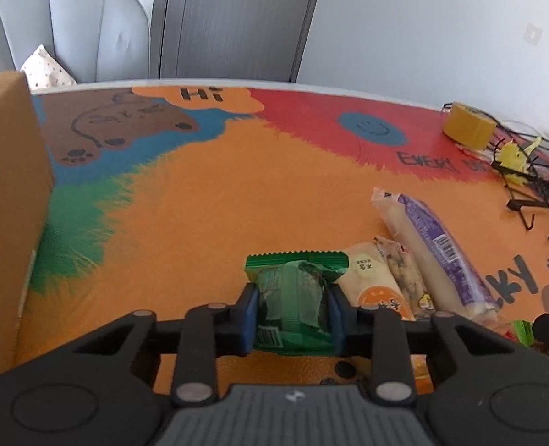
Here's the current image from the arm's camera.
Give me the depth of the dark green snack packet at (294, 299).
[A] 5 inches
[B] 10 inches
A
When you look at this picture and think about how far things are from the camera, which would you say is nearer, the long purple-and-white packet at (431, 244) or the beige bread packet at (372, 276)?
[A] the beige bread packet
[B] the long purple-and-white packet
A
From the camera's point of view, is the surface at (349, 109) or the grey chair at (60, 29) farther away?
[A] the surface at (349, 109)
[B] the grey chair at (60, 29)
B
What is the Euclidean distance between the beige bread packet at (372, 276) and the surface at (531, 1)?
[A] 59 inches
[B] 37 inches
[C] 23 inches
B
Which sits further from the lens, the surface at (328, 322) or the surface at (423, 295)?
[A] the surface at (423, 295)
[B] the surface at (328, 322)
A
